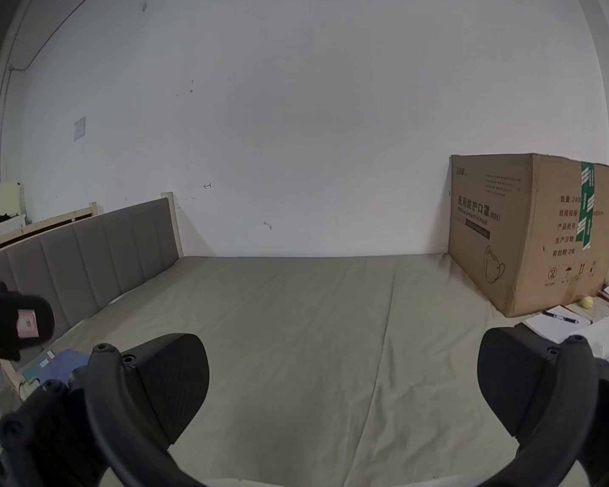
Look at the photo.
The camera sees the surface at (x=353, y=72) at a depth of 91.7 centimeters.
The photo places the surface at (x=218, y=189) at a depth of 122.7 centimeters.
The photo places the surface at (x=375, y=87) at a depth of 92.2 centimeters.
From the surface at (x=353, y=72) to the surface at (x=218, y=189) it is 89.6 centimeters.
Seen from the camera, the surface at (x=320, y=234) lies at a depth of 119.5 centimeters.
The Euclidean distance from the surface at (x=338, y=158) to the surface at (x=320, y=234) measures 37.9 centimeters.
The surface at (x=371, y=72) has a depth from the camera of 89.9 centimeters.
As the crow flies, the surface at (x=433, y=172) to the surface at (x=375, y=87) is 48.8 centimeters.
